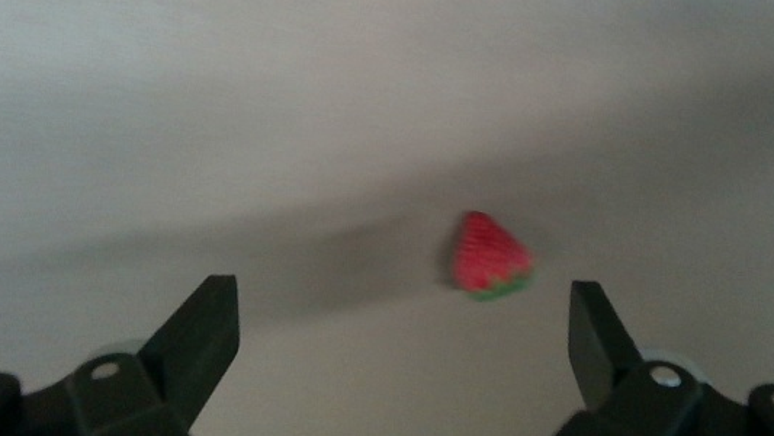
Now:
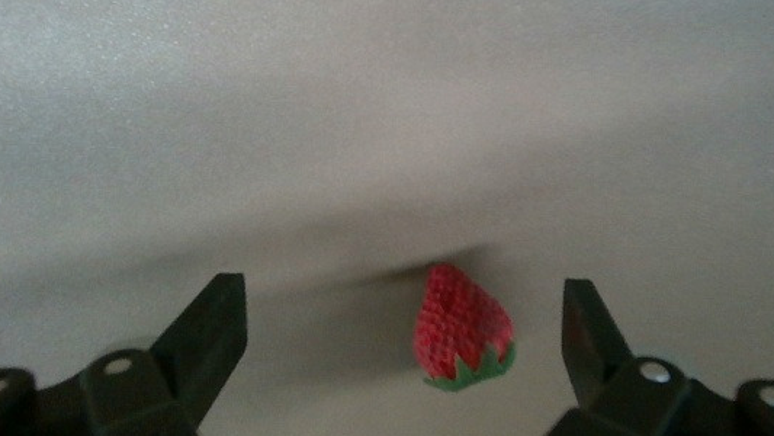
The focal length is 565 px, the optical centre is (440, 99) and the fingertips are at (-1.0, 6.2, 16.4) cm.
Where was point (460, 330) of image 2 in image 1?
[492, 257]
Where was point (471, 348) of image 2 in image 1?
[501, 269]
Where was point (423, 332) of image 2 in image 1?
[461, 257]
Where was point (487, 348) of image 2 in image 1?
[513, 270]
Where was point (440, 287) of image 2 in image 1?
[475, 226]
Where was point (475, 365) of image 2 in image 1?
[504, 282]
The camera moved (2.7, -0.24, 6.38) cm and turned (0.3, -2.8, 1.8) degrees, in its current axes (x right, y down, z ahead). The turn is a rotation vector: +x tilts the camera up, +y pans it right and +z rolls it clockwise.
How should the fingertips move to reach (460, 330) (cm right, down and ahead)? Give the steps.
Match in image 1: (492, 257)
Lens distortion: small
Corrected for the turn = (492, 257) rotated by (-0.3, 2.8, -1.8) degrees = (525, 259)
Shift in y = 259 − 330 = -71 px
Pixels from centre = 259 − 99 = 160 px
Depth = (focal length × move down − pixels from centre × move ahead) / shift = (565 × (-0.24) − 160 × 6.38) / (-71) = (-135.6 − 1020.8) / (-71) = -1156.4 / (-71) = 16.3 cm
Right of the camera = (x − centre x) × depth / focal length = (460 − 440) × 16.3 / 565 = 0.6 cm
Down from the camera = (y − centre y) × depth / focal length = (330 − 99) × 16.3 / 565 = 6.7 cm
From the fingertips = (right, down, depth) − fingertips = (0.6, 6.7, 16.3) − (-1.0, 6.2, 16.4) = (1.6, 0.5, -0.1) cm
Between the fingers? yes
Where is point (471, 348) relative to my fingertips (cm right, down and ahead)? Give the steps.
Match in image 1: (501, 269)
Lens distortion: small
Corrected for the turn = (501, 269) rotated by (-0.3, 2.8, -1.8) degrees = (535, 271)
Shift in y = 271 − 348 = -77 px
Pixels from centre = 271 − 99 = 172 px
Depth = (focal length × move down − pixels from centre × move ahead) / shift = (565 × (-0.24) − 172 × 6.38) / (-77) = (-135.6 − 1097.36) / (-77) = -1232.96 / (-77) = 16.0 cm
Right of the camera = (x − centre x) × depth / focal length = (471 − 440) × 16.0 / 565 = 0.9 cm
Down from the camera = (y − centre y) × depth / focal length = (348 − 99) × 16.0 / 565 = 7.1 cm
From the fingertips = (right, down, depth) − fingertips = (0.9, 7.1, 16.0) − (-1.0, 6.2, 16.4) = (1.9, 0.9, -0.4) cm
Between the fingers? yes
